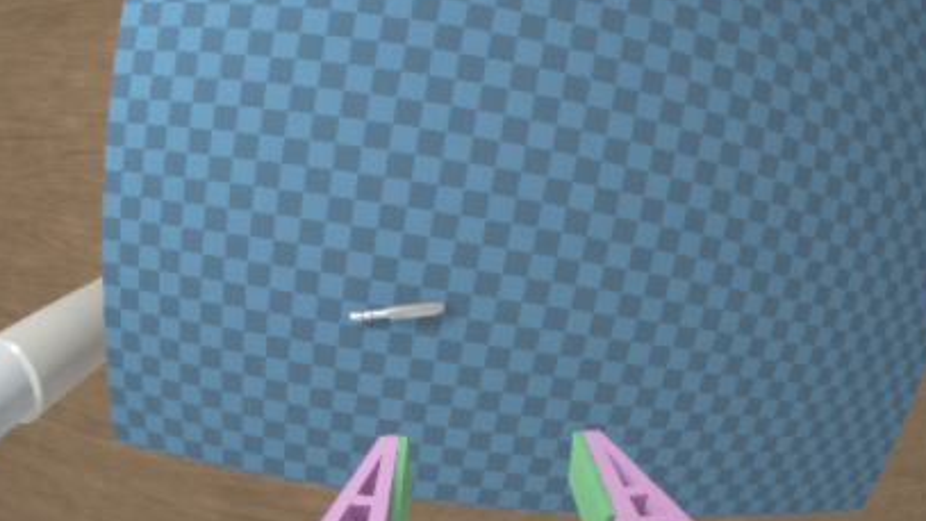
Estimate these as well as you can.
Ignoring left-right and up-down, how far ahead of the fingers along the gripper's pointing direction is the plug?
A: 27.1 cm B: 18.0 cm
A

Find the left/right offset of the plug relative to the tips of the gripper.
A: left by 4.4 cm B: right by 4.4 cm
A

How far does the arm still need to advance before the fingertips are even with the spot at column 287, row 12?
A: 28.0 cm B: 103.9 cm C: 53.9 cm
A

